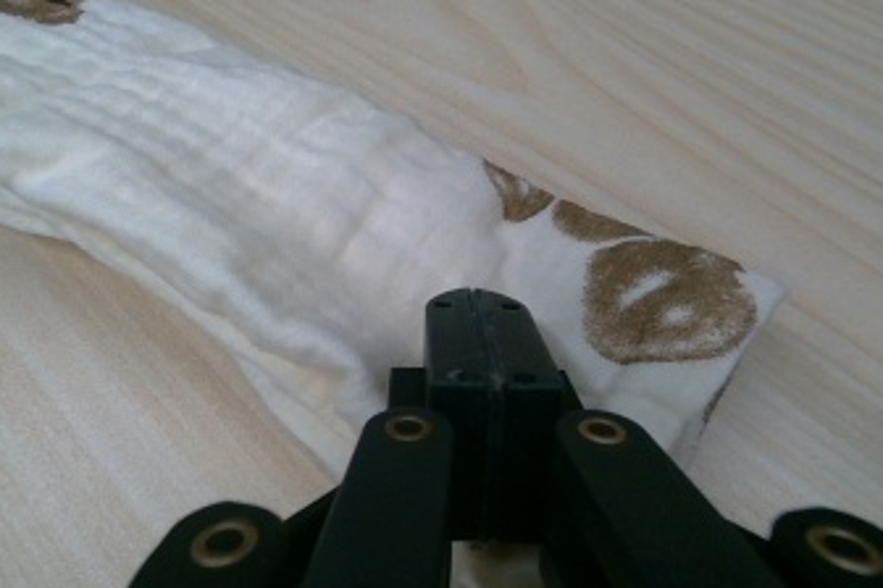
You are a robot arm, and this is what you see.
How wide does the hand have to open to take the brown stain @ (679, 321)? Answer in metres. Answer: 0.027 m
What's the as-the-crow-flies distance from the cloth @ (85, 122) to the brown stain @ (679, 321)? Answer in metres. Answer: 0.135 m
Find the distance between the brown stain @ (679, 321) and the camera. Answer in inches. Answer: 3.7 in
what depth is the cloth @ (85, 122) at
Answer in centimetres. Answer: 13.3 cm
